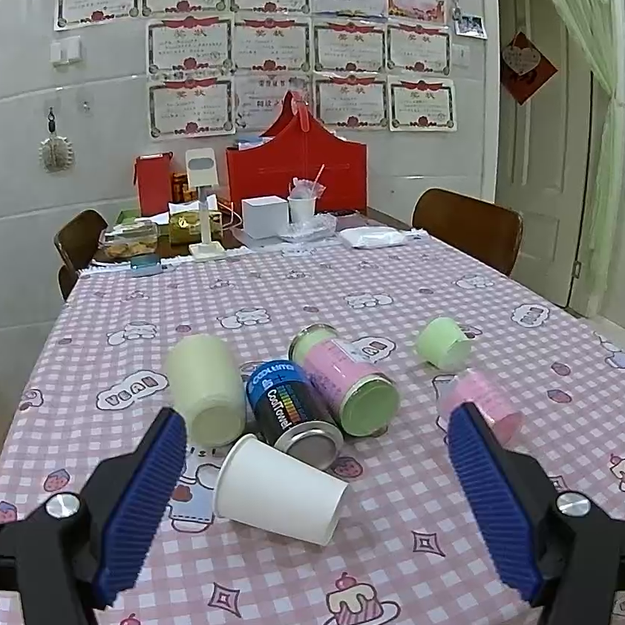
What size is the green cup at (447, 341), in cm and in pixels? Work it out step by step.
Physical span ~ 5.8 cm
Opposite edges: (435, 366), (456, 323)
Apparent span = sqrt((456 - 435)**2 + (366 - 323)**2) = 48 px
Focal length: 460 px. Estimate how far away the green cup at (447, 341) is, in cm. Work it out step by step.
Depth = focal length * physical span / apparent span = 460 * 5.8 / 48 = 55.6 cm
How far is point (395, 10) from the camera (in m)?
1.394
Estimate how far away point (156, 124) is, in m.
1.317
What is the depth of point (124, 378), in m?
0.536
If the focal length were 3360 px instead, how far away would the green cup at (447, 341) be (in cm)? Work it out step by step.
Depth = focal length * physical span / apparent span = 3360 * 5.8 / 48 = 406.0 cm
